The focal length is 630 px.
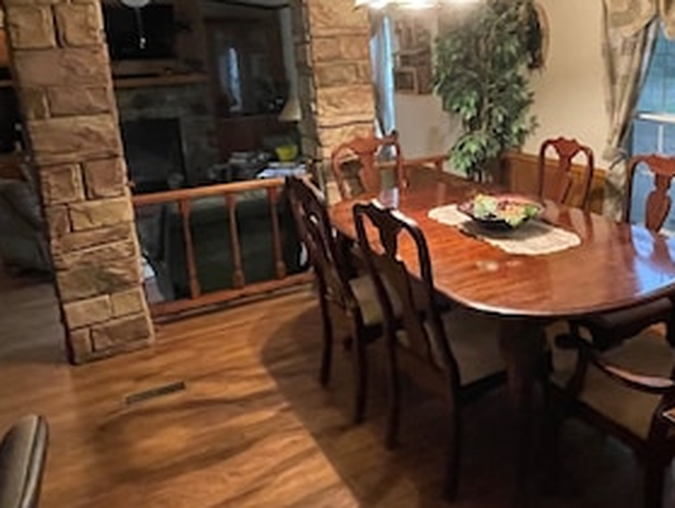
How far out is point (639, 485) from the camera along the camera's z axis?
7.10ft

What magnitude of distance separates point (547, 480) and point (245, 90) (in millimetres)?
6747

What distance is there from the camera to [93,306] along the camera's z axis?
3576mm

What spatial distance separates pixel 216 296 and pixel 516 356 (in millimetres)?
2480

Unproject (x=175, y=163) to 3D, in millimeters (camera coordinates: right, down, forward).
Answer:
(-1744, -1090, 7760)

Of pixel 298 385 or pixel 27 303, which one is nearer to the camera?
pixel 298 385

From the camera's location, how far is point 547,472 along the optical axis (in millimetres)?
2173

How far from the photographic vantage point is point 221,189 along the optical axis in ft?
13.0

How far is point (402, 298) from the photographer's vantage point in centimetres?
217

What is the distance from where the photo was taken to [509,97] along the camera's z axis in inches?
158

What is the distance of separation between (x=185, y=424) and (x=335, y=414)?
623mm

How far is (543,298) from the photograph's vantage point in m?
1.91

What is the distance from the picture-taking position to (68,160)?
3.37m

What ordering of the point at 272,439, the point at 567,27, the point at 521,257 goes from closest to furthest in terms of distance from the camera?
the point at 521,257 → the point at 272,439 → the point at 567,27

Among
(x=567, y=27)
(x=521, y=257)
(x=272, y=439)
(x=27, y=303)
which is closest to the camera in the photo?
(x=521, y=257)

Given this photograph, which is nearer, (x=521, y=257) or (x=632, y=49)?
(x=521, y=257)

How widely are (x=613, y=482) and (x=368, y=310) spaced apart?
45.3 inches

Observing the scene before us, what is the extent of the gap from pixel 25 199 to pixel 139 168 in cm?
278

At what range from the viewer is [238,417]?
116 inches

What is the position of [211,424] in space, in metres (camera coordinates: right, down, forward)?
(-0.48, 0.69, 2.93)

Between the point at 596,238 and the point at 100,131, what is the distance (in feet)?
7.99

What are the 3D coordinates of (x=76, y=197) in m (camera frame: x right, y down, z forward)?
(-1.21, -0.31, 3.43)

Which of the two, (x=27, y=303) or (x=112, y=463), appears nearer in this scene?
(x=112, y=463)
